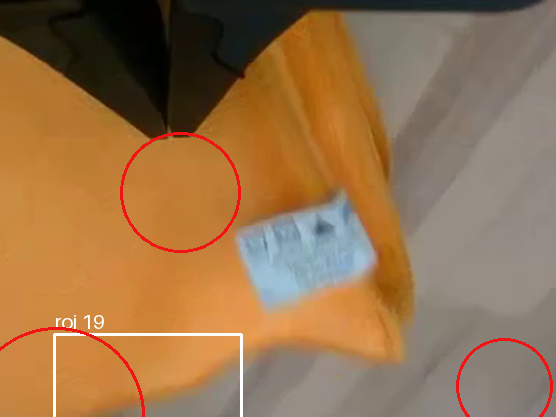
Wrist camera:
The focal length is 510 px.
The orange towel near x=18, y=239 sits 13 cm from the camera.
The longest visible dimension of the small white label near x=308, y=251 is 3 cm.
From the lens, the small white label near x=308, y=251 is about 12 cm away.
